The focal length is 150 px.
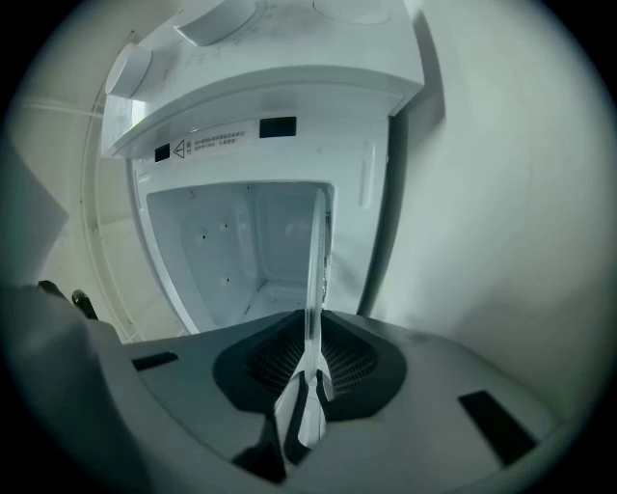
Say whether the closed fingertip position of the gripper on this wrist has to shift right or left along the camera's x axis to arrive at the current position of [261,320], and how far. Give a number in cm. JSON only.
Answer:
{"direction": "left", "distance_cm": 2.3}

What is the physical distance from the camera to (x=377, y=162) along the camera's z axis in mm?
73

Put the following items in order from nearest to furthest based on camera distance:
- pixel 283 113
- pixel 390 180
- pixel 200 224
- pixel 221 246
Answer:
pixel 283 113, pixel 390 180, pixel 200 224, pixel 221 246

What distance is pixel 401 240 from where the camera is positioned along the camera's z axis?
96 mm

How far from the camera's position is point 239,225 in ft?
1.01

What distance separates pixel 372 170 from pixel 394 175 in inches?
1.37

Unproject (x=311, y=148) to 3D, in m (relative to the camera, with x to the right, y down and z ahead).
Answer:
(0.001, -0.053, 0.072)

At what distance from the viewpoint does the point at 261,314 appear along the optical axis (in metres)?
0.33

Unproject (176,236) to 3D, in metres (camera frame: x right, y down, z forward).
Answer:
(-0.155, -0.008, 0.134)

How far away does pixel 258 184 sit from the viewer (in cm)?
31.8

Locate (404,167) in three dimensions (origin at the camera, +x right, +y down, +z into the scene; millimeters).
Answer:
(65, -53, 84)

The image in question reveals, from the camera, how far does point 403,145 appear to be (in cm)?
8.0

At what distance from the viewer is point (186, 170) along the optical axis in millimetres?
79

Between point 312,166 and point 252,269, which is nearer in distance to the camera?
point 312,166

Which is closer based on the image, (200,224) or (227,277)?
(200,224)

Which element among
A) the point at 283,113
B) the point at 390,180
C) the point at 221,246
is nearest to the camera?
the point at 283,113

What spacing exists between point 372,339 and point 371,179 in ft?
0.29

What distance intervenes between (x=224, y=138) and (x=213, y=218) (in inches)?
7.46

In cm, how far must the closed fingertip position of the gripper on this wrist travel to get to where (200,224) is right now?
19.3

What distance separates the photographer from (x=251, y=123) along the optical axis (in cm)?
6.7

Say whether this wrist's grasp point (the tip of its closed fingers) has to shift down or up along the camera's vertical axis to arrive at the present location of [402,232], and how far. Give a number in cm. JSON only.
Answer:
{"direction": "up", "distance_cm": 6.1}

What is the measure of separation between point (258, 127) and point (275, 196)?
0.27m

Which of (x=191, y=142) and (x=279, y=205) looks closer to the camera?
(x=191, y=142)

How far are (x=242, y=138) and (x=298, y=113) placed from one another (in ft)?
0.12

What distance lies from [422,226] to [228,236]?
31.2 centimetres

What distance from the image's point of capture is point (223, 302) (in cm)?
24.7

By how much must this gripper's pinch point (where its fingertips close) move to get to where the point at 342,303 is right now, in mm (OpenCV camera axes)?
(34, -3, 8)
